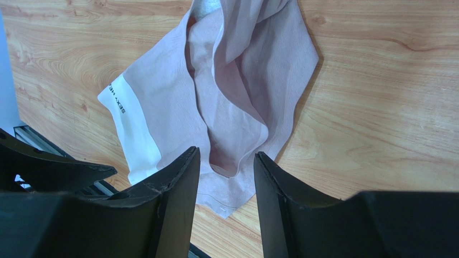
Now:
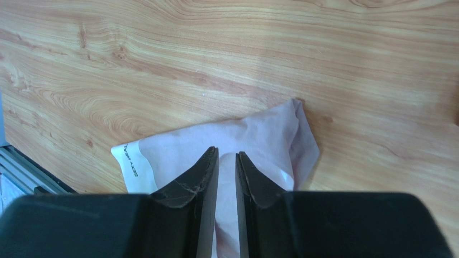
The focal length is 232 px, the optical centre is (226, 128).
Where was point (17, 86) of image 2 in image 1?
[22, 61]
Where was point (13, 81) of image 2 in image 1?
[19, 57]
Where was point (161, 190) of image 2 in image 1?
on the gripper
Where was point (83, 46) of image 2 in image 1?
[69, 2]
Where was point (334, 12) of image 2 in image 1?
out of view
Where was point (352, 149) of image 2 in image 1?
[352, 54]
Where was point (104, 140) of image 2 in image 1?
[95, 100]
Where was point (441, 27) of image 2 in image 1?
out of view
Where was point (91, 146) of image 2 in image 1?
[85, 110]
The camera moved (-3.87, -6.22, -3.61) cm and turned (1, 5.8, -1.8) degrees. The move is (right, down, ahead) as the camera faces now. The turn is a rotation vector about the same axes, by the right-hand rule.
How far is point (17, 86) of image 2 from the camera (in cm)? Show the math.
Match in image 1: (22, 61)
Lens distortion: small
Without the rotation = (22, 61) rotated by (-1, -5.8, 1.8) degrees = (-20, 51)
Parallax in x = -20 - 17 = -37 px
Pixels from centre = -20 - 226 = -246 px
Depth = (focal length * move right - pixels from centre * move ahead) / parallax = (232 * (-3.87) - (-246) * (-3.61)) / (-37) = (-897.84 - 888.06) / (-37) = -1785.9 / (-37) = 48.3 cm
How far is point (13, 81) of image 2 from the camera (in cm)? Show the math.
Match in image 1: (19, 57)
Lens distortion: small
Without the rotation = (19, 57) rotated by (-1, -5.8, 1.8) degrees = (-23, 47)
Parallax in x = -23 - 13 = -36 px
Pixels from centre = -23 - 226 = -249 px
Depth = (focal length * move right - pixels from centre * move ahead) / parallax = (232 * (-3.87) - (-249) * (-3.61)) / (-36) = (-897.84 - 898.89) / (-36) = -1796.73 / (-36) = 49.9 cm
